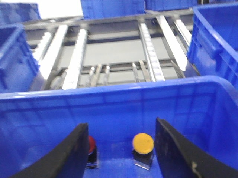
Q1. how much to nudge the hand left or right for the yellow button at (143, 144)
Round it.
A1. The lateral move that lines the hand up with the yellow button at (143, 144) is 4 centimetres to the right.

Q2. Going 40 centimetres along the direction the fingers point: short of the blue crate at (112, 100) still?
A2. No

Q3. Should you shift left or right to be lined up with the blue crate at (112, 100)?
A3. Relative to my fingers, the blue crate at (112, 100) is on my left.

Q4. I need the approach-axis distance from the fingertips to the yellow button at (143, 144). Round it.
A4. Counting only the direction the gripper points, the yellow button at (143, 144) is ahead of the jaw tips by 18 centimetres.

